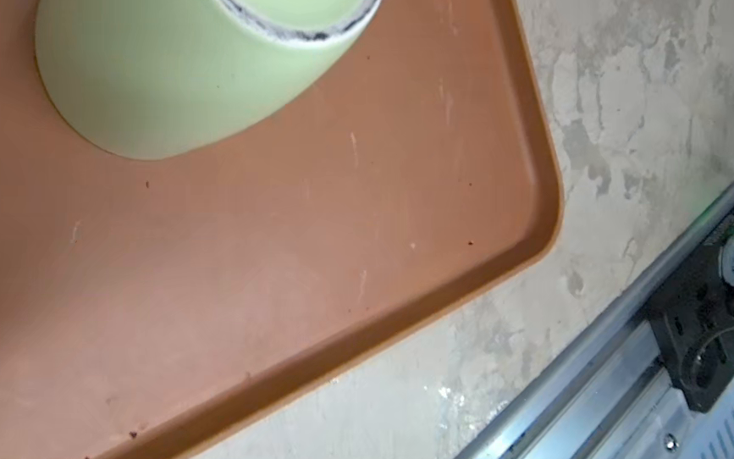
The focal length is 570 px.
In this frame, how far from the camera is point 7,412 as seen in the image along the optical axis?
0.170m

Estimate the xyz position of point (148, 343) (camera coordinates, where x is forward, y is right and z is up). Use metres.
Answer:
(0.201, -0.079, -0.039)

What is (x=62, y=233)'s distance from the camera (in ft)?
0.589

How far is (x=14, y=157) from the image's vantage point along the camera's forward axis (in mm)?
168

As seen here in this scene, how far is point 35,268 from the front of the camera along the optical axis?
0.572 ft

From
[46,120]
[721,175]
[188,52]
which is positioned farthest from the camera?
[721,175]

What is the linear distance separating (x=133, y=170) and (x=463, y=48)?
18.9 cm

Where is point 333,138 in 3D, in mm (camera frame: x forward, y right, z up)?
(255, -16, 38)

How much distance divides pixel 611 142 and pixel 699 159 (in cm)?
9.9

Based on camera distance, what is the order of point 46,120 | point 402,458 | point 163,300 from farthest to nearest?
point 402,458 → point 163,300 → point 46,120

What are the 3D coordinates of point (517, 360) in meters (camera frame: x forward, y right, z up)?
(0.335, 0.070, -0.059)

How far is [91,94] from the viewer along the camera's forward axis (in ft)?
0.496

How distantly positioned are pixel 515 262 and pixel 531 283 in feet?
0.091

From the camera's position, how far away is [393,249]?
0.908ft

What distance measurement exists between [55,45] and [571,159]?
30.0 centimetres

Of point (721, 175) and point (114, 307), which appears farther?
point (721, 175)

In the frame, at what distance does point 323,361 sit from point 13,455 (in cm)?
12.1

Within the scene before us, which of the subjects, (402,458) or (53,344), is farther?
(402,458)

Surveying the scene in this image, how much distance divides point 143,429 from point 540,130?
0.245 m

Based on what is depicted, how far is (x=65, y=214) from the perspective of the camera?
0.180m

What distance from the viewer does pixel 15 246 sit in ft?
0.557

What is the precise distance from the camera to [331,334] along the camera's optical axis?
0.833ft
